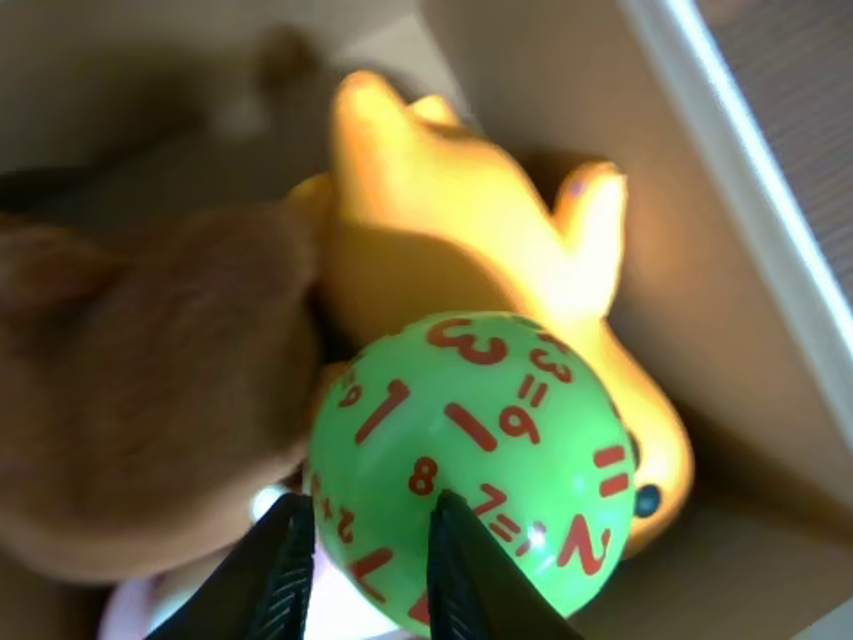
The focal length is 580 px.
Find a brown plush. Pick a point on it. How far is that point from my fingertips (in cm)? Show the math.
Where the fingertips would meet: at (355, 524), depth ~ 9.5 cm
Brown plush: at (98, 365), depth ~ 11.6 cm
Forward = object depth - fingertip depth = 11.6 - 9.5 = 2.1 cm
Right of the fingertips ~ -5.2 cm
Down from the fingertips ~ -2.5 cm
Distance = sqrt(forward**2 + right**2 + down**2) = sqrt(2.1**2 + (-5.2)**2 + (-2.5)**2) = 6.1 cm
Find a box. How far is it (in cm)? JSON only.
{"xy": [162, 91], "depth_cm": 16.4}
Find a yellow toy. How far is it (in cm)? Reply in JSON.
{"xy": [446, 240], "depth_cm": 13.6}
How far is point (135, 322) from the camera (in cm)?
11.5
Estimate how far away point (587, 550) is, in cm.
8.8
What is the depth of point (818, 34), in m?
0.215
